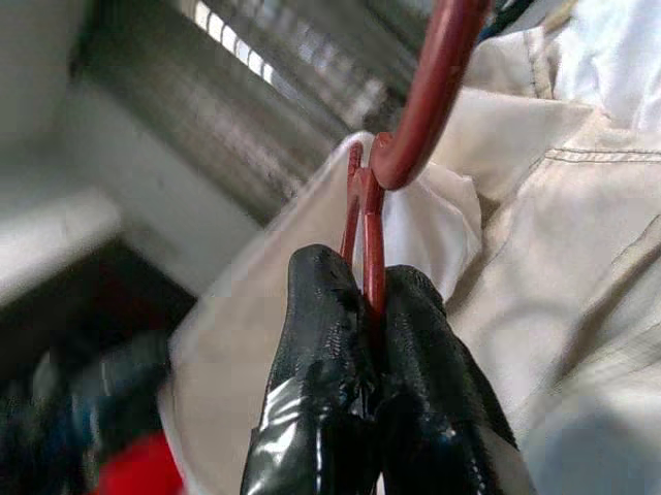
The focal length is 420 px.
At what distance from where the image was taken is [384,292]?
0.261 feet

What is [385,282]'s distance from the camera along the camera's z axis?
0.270 ft

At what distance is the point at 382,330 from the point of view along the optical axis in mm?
73

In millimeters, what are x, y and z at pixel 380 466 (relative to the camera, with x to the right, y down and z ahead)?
(7, 33, 61)

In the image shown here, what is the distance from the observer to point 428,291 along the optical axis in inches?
3.19

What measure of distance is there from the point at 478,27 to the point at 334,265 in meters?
0.048

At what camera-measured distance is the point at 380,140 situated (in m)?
0.076

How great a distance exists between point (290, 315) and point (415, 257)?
18.9 cm

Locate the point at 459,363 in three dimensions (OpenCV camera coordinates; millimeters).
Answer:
(19, 18, 63)

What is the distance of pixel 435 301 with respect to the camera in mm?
79

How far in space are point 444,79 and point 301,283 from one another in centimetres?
4.3

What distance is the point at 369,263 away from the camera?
84 millimetres

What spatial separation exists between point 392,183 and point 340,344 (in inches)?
1.11

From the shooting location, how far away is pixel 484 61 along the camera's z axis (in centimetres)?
29.3

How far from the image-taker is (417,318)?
0.230 feet

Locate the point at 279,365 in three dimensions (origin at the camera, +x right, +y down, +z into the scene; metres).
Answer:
(-0.008, 0.019, 0.064)
